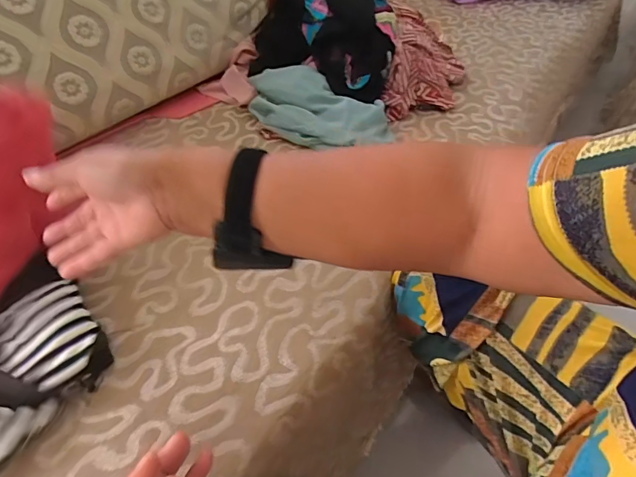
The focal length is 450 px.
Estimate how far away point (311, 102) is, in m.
0.67
